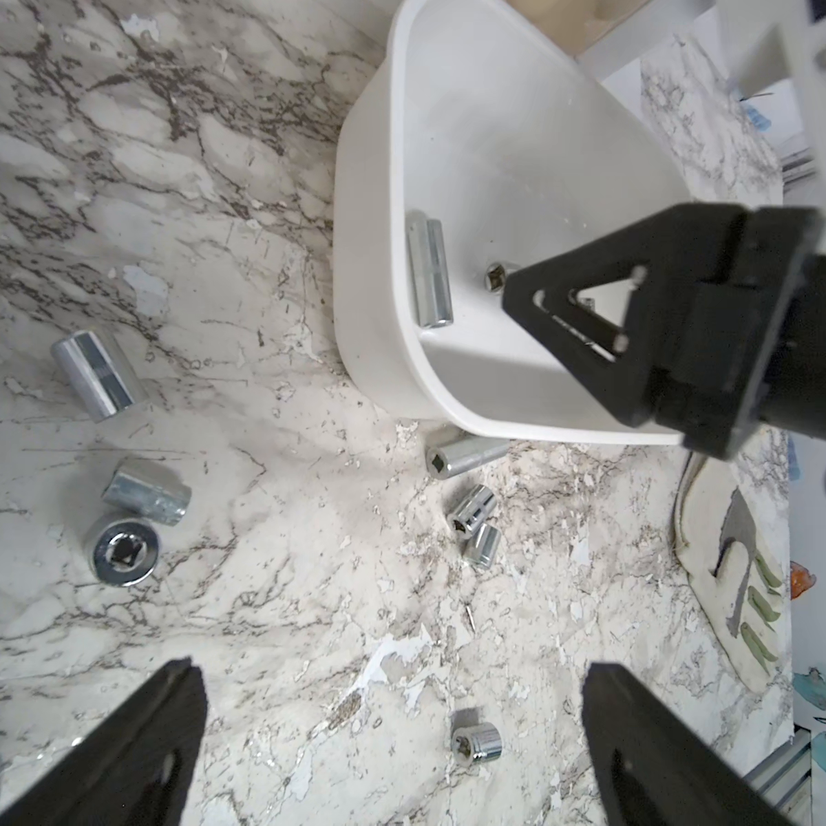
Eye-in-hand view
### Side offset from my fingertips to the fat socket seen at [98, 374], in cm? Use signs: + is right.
-9.0

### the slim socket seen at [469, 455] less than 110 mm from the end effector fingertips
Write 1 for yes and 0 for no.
0

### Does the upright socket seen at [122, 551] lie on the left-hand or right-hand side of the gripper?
left

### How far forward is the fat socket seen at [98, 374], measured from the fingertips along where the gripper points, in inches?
2.8

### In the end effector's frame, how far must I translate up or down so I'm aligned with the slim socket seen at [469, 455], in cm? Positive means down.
3.5

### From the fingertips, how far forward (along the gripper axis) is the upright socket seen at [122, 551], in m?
0.051

